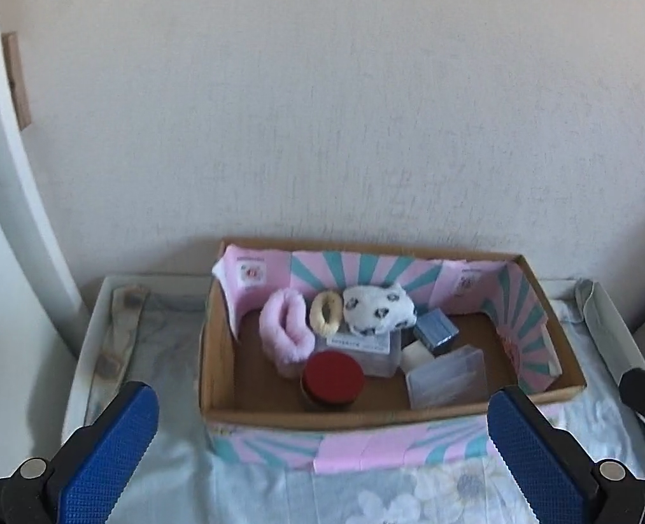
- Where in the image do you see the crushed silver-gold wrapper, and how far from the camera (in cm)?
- This image doesn't seem to have a crushed silver-gold wrapper in it.
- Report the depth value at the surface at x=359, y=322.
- 38.1 centimetres
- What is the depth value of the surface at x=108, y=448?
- 7.2 centimetres
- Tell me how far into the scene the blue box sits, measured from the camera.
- 40.2 centimetres
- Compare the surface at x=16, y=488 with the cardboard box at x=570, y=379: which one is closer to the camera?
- the surface at x=16, y=488
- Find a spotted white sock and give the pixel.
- x=380, y=306
